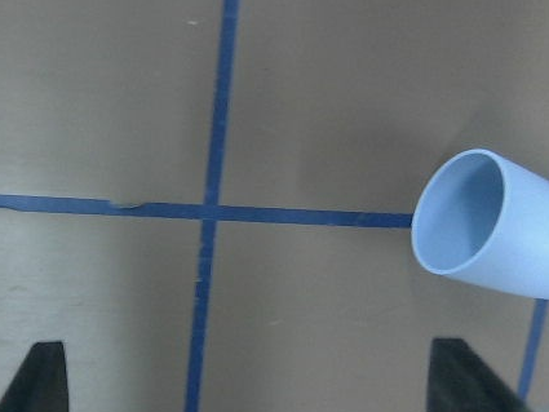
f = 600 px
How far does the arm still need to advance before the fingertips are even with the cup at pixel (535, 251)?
0.180 m or so.
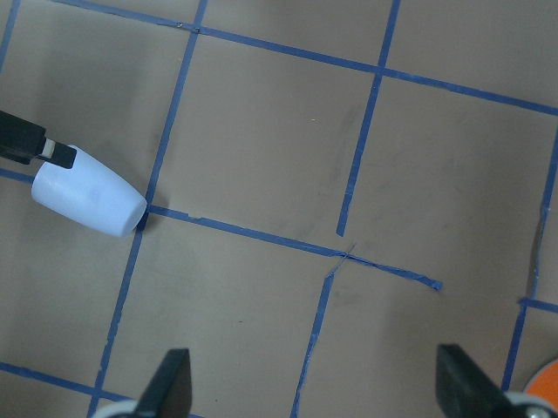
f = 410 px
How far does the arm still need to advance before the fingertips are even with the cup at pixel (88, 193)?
0.292 m or so.
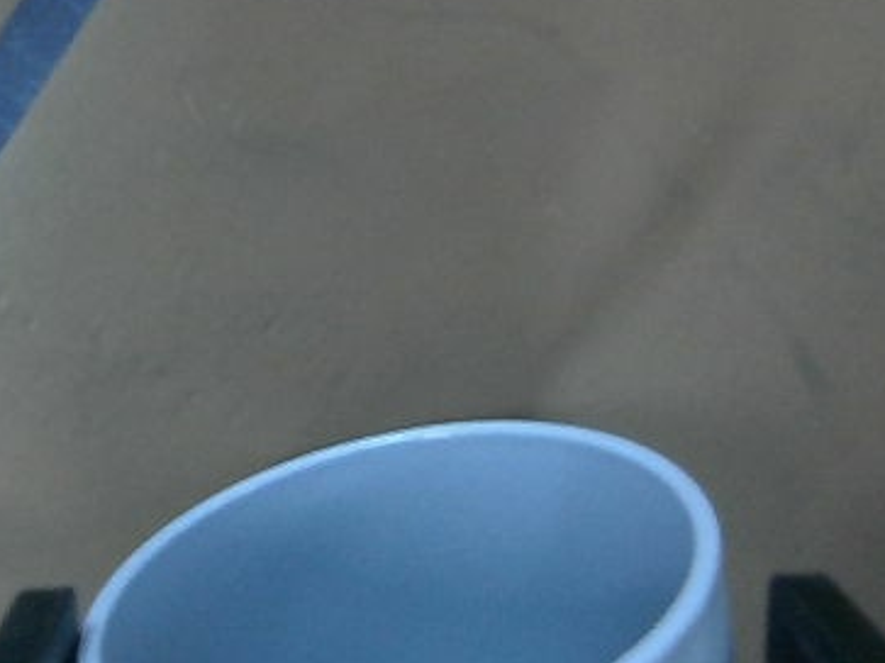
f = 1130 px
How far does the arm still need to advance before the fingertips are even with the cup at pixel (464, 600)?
0.010 m or so.
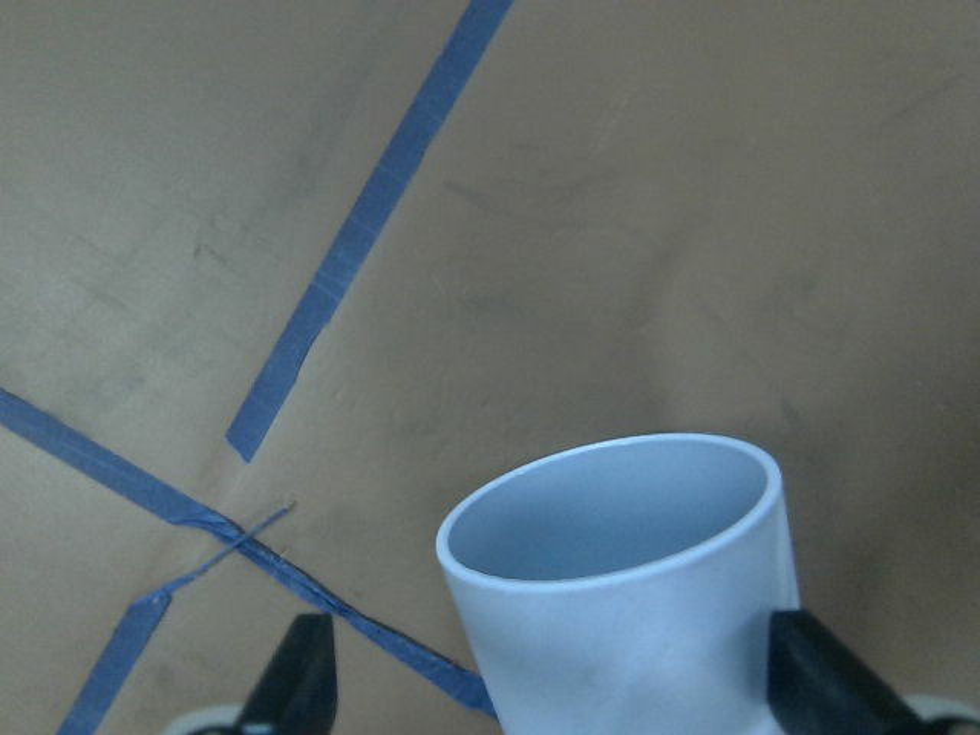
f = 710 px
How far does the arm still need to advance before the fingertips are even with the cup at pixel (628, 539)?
0.038 m or so.
